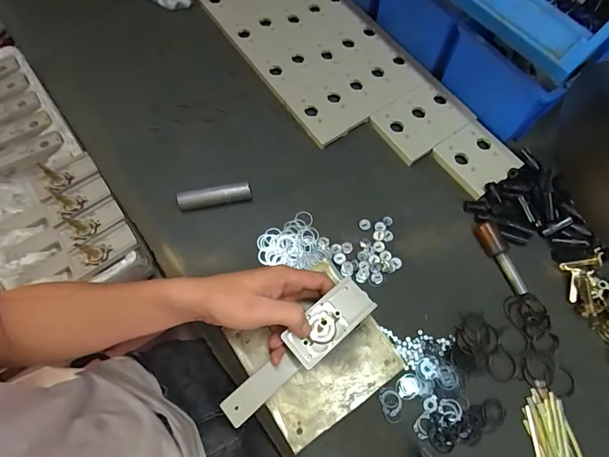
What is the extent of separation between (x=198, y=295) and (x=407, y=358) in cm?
24.6

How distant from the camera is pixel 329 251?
0.464 metres

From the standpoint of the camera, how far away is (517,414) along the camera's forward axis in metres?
0.397

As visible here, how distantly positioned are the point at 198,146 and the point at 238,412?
1.167 feet

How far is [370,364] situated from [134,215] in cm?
36.7

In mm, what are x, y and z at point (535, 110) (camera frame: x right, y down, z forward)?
(297, -151, 467)

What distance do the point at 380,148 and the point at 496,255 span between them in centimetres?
21.0

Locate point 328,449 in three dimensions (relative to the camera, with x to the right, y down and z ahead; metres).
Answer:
(0.025, 0.235, 0.387)

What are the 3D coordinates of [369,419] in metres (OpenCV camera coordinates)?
(0.071, 0.208, 0.396)

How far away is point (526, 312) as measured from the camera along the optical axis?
433 mm

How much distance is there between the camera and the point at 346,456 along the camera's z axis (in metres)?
0.384

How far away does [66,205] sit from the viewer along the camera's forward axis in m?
0.538

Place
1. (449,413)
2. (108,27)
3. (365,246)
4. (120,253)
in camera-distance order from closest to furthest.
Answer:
1. (449,413)
2. (365,246)
3. (120,253)
4. (108,27)

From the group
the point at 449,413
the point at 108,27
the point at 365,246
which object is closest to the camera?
the point at 449,413

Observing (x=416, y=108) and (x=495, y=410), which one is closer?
(x=495, y=410)

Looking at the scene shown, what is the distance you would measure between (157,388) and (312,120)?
1.438 ft

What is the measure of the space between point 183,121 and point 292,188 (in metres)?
0.187

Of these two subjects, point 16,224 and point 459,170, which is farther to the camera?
point 16,224

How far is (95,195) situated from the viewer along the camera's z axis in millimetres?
550

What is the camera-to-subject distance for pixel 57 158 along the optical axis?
0.596 metres

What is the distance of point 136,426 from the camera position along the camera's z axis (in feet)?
1.345

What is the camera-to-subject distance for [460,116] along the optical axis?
1.766 ft

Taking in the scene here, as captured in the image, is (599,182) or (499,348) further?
(599,182)
